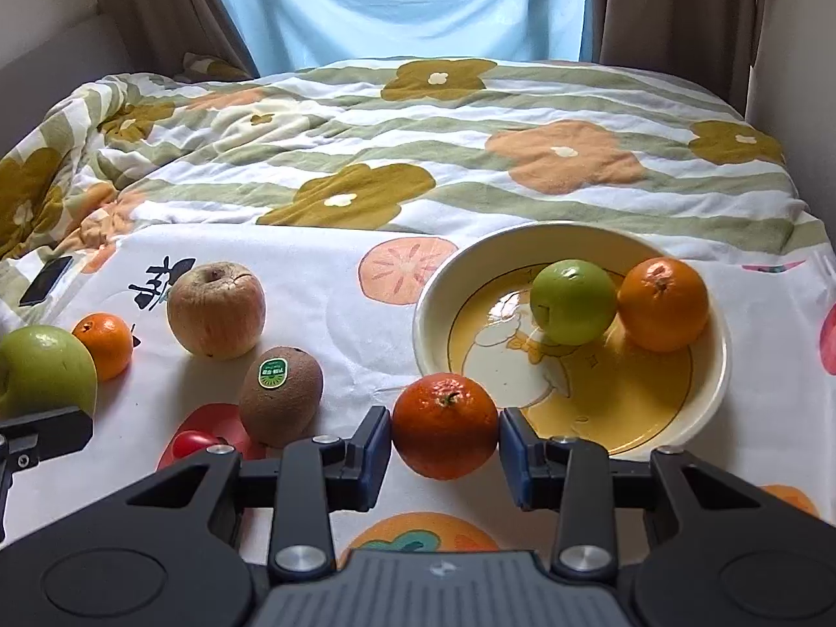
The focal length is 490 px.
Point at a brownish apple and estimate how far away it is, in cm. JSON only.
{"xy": [215, 307], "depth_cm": 29.4}
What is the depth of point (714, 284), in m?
0.346
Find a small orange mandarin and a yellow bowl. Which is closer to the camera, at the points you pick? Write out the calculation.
Small orange mandarin: at (444, 426), depth ≈ 13.0 cm
Yellow bowl: at (435, 301), depth ≈ 31.4 cm
Compare the depths: 13.0 < 31.4
Closer to the camera: small orange mandarin
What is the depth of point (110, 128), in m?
1.028
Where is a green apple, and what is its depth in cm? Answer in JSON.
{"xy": [572, 301], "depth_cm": 28.0}
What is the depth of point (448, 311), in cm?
32.5
